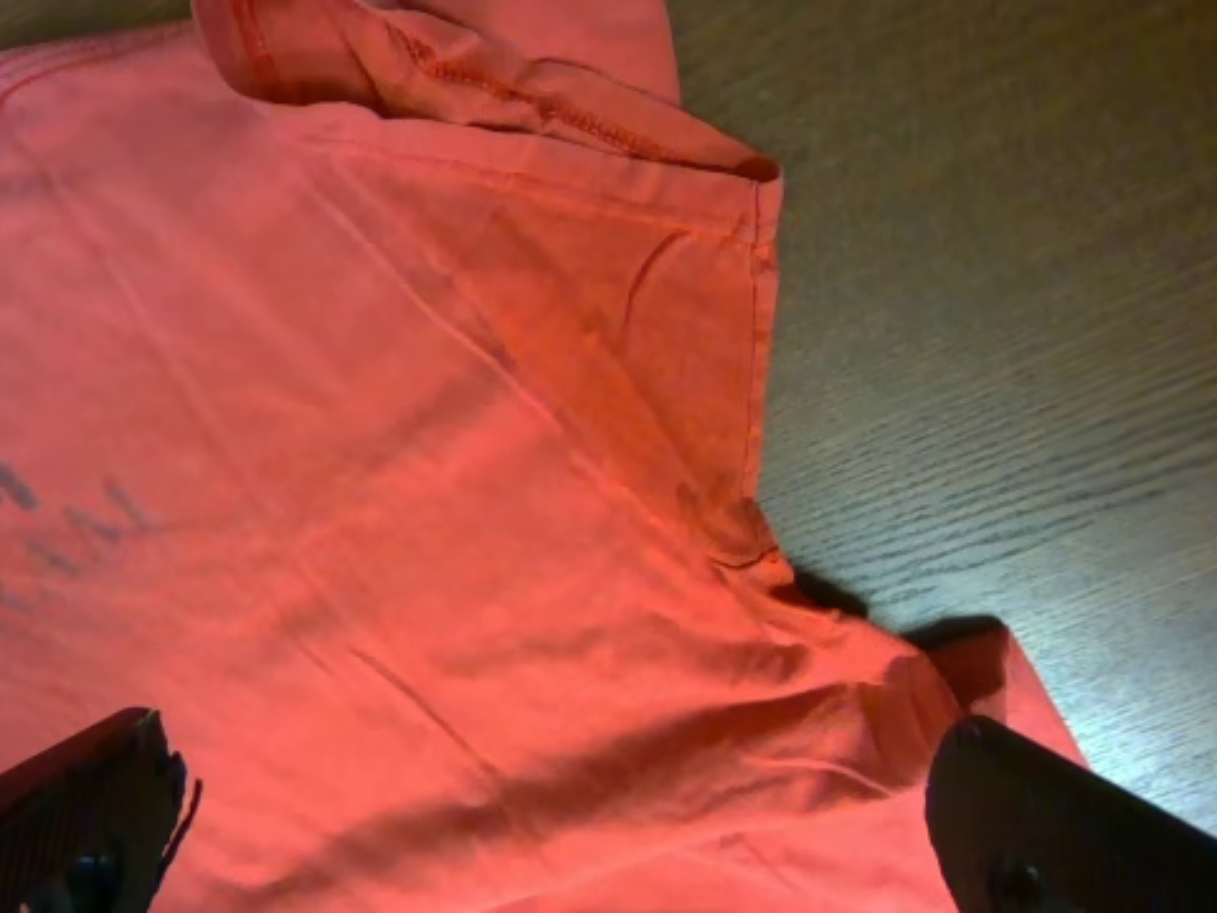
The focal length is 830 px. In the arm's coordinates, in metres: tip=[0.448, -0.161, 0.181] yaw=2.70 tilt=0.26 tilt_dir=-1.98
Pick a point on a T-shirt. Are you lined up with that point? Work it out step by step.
T-shirt: at (257, 394)
Spot straight below the gripper: (558, 462)
Error right in the image ≈ -0.101 m
Error up in the image ≈ 0.023 m
Image right, in the arm's axes = (cos(yaw), sin(yaw)) = (cos(2.70), sin(2.70)) = (-0.904, 0.427)
Image up, in the arm's axes = (-sin(yaw), cos(yaw)) = (-0.427, -0.904)
Move = error right * image right + error up * image up = -0.101 * (-0.904, 0.427) + 0.023 * (-0.427, -0.904) = (0.081, -0.064) m
Target = tip + move = (0.448, -0.161) + (0.081, -0.064) = (0.529, -0.225) m
Length of the move = sqrt(0.081^2 + (-0.064)^2) = 0.103 m
Lined up (within 0.02 m)? 0.103 >= 0.02, so no
